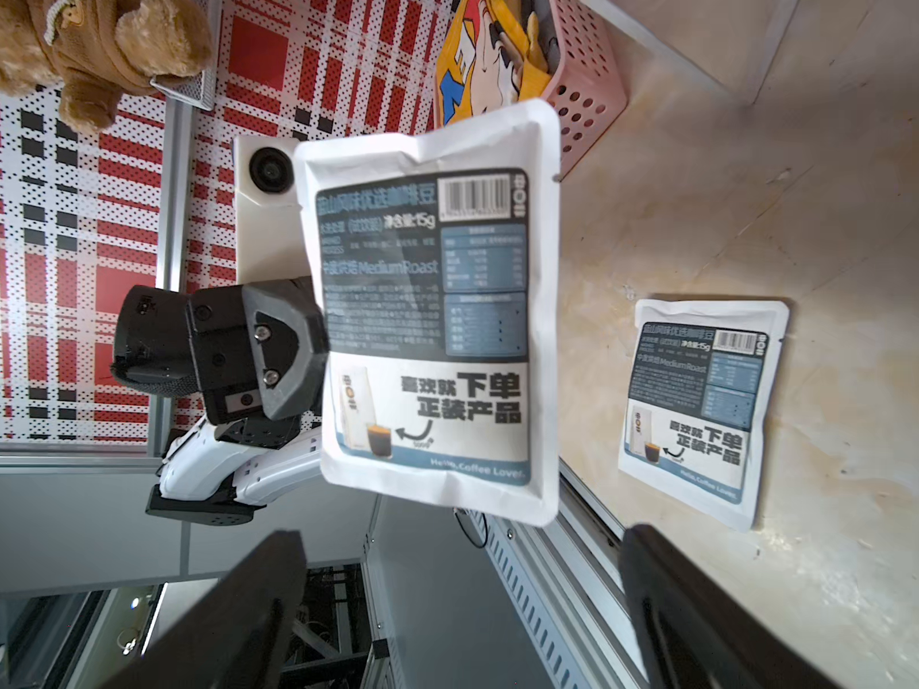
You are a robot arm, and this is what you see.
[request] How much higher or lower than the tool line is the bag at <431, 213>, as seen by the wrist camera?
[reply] up: 0.067 meters
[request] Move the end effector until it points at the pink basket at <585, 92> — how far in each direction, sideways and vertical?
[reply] right: 0.106 meters, then up: 0.117 meters
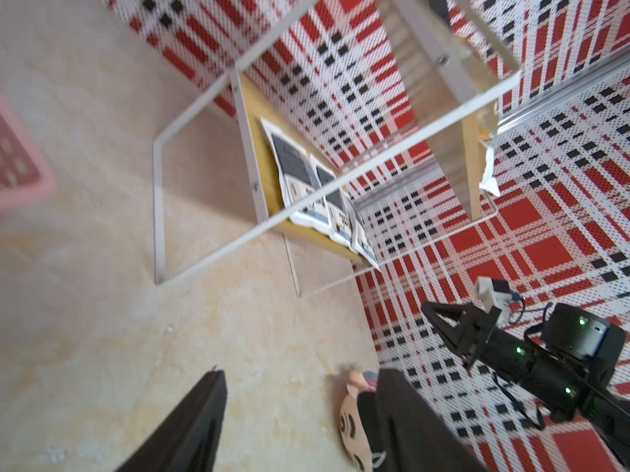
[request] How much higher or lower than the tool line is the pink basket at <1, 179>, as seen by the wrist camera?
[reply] up: 0.035 meters
